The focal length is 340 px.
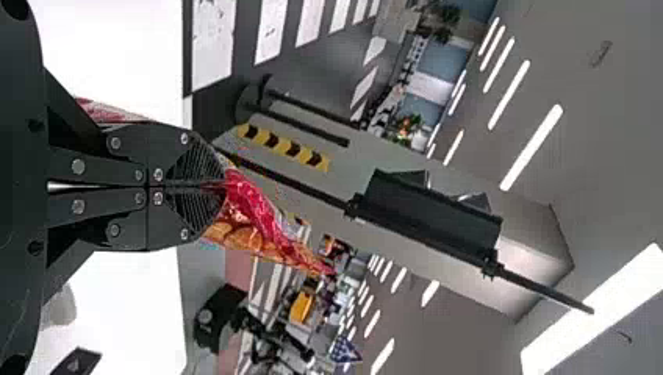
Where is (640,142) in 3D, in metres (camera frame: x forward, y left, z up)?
(2.246, -2.063, 0.288)

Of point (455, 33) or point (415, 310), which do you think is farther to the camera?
point (455, 33)

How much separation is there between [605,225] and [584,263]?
0.289 meters

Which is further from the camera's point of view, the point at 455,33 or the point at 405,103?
the point at 405,103

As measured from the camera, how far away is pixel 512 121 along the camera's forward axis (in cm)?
508.2

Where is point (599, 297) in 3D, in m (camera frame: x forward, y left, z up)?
(2.022, -1.613, -0.675)

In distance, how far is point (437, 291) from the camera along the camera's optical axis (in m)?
5.438

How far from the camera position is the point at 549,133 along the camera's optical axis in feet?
11.936

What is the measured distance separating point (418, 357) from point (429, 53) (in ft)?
41.117

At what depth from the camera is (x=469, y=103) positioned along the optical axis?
919.2 cm

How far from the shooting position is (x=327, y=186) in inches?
109.29

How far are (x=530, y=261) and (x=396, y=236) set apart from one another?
0.992 metres

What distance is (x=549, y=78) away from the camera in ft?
14.154

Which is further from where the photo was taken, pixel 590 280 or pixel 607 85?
pixel 607 85

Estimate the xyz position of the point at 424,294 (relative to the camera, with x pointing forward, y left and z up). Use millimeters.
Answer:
(6030, -1654, -1940)

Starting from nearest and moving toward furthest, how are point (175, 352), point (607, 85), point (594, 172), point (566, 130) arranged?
1. point (175, 352)
2. point (594, 172)
3. point (607, 85)
4. point (566, 130)

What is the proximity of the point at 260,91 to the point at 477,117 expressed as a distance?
19.880 feet

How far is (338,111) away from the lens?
6252mm

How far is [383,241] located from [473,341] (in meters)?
1.760

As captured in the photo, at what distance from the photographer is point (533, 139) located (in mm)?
3927

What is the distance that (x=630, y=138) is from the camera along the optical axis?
2355mm

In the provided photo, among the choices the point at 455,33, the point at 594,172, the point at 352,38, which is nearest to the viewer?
the point at 594,172

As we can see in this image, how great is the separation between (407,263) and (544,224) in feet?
3.769
